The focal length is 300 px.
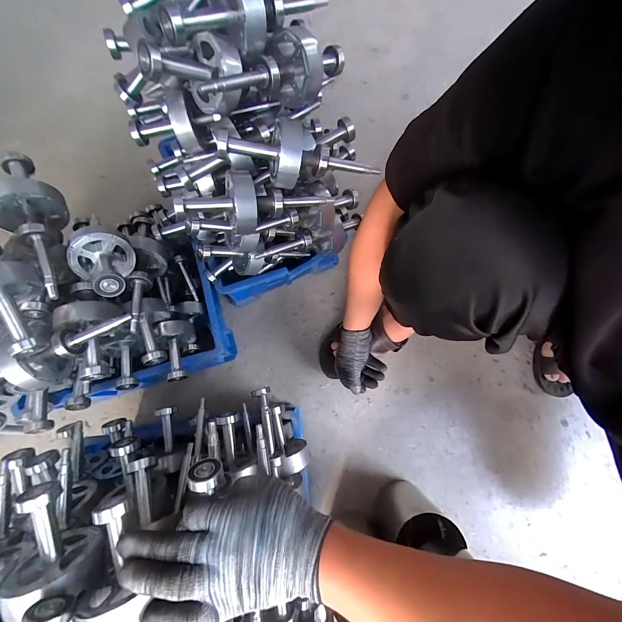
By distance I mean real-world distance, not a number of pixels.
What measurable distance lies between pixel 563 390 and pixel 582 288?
665 millimetres

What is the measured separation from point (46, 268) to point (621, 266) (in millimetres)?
545

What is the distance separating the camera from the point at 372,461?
2.184 ft

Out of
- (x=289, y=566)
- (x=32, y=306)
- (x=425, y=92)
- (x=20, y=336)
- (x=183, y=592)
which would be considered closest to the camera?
(x=183, y=592)

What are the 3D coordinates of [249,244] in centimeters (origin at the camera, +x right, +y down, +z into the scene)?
(-9.7, -10.5, 46.4)

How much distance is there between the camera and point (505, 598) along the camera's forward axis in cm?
20.8

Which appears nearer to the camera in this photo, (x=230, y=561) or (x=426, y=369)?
(x=230, y=561)

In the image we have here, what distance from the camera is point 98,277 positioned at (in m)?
0.365

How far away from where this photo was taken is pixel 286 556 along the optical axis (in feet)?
0.907

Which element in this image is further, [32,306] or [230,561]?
[32,306]

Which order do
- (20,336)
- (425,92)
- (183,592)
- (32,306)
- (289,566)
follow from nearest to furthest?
(183,592), (289,566), (20,336), (32,306), (425,92)

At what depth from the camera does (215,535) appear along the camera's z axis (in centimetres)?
26.7

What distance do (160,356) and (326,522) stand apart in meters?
0.336

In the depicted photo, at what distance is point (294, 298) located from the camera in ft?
2.438

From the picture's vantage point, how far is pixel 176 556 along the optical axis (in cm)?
25.7

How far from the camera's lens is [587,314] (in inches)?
7.99

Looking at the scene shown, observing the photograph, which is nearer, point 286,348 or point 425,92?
point 286,348

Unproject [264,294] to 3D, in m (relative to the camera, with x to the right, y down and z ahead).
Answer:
(-0.116, -0.040, 0.737)

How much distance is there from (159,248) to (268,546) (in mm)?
439

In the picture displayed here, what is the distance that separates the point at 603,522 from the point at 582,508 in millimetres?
53

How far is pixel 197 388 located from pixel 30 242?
42.6 centimetres

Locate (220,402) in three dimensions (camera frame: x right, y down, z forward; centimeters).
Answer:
(-20.7, 20.8, 67.7)

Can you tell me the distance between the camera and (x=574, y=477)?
66.8cm
